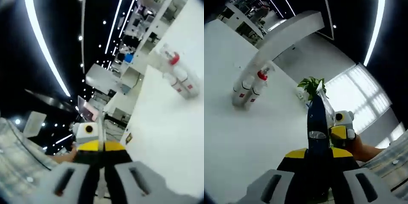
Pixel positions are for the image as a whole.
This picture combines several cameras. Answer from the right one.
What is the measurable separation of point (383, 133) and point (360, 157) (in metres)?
2.622

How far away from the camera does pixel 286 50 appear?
10.381 feet

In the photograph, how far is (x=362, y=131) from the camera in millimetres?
1965

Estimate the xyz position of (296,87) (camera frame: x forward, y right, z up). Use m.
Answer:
(1.390, -0.145, 0.228)

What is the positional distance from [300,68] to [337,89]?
4.512 feet

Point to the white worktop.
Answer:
(241, 140)

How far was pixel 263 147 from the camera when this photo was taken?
9.18 inches

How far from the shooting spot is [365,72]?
7.327ft

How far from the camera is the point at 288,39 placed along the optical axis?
2176mm

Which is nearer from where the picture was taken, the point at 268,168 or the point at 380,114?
the point at 268,168

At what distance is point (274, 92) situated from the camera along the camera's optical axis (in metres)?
0.574

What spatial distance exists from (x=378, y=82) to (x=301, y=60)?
265.7 cm

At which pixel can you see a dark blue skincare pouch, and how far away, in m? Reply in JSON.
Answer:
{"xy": [316, 125], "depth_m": 0.101}

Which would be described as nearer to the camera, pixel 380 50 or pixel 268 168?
pixel 268 168

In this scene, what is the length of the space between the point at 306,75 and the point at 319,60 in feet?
2.130

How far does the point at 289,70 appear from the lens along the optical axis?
2.940m

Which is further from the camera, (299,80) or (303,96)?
(299,80)

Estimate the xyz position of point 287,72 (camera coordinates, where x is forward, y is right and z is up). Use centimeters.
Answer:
(296.2, -65.7, 103.7)

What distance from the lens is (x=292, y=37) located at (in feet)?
7.031
